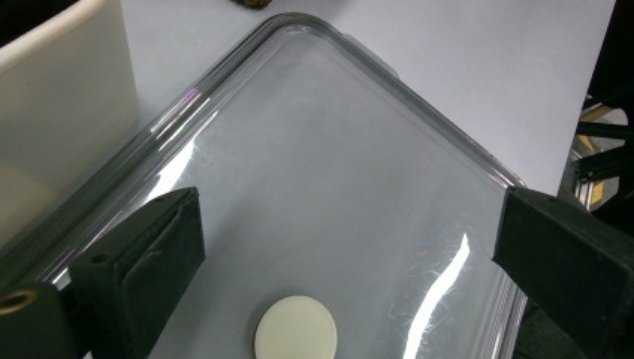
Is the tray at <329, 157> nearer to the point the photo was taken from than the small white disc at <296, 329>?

no

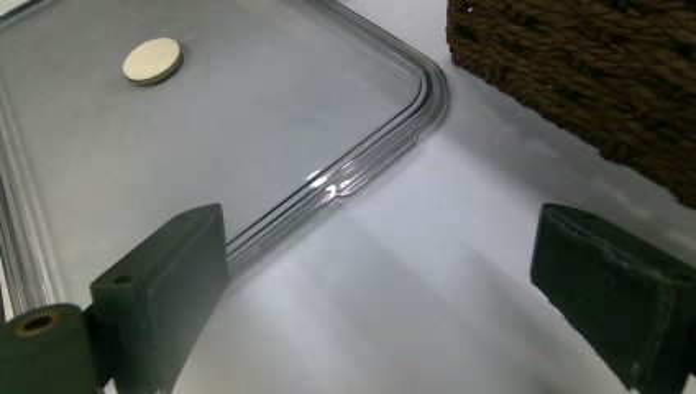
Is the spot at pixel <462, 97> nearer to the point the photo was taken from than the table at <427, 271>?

no

